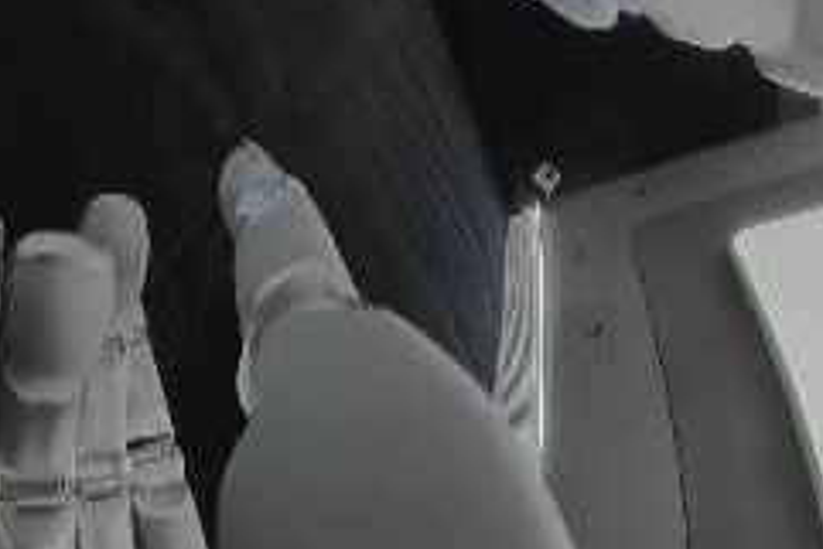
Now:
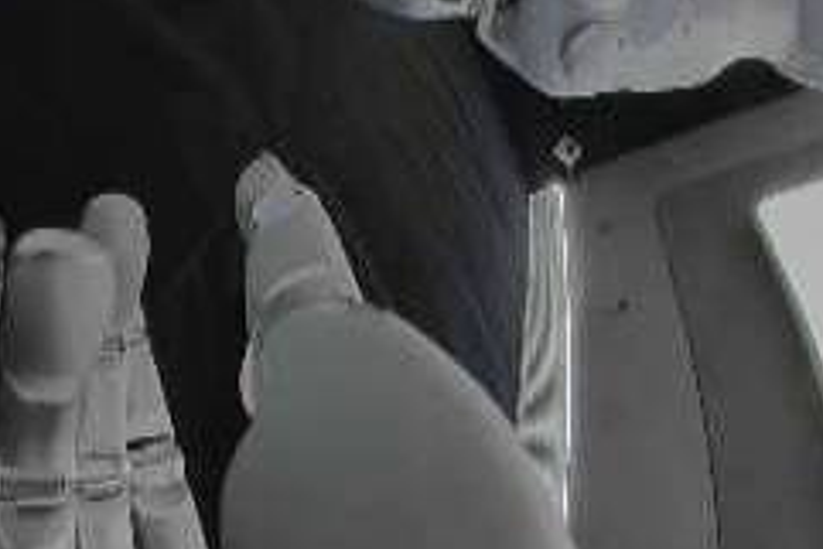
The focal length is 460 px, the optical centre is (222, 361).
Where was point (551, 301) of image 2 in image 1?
[525, 322]
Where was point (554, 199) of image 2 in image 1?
[531, 223]
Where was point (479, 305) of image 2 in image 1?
[453, 322]
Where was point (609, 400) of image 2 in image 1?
[580, 422]
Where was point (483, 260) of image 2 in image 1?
[458, 278]
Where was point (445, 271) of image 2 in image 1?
[419, 286]
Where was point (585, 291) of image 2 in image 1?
[559, 313]
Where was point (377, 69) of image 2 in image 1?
[358, 83]
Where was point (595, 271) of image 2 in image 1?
[570, 294]
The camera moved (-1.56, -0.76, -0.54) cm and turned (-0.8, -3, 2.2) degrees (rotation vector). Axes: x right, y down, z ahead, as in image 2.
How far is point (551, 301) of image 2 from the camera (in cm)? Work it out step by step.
In image 1: (525, 322)
Lens distortion: too large to triangulate
Depth by eye ≈ 194.0 cm
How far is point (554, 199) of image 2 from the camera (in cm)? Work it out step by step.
In image 1: (531, 223)
Lens distortion: too large to triangulate
Depth by eye ≈ 237.4 cm
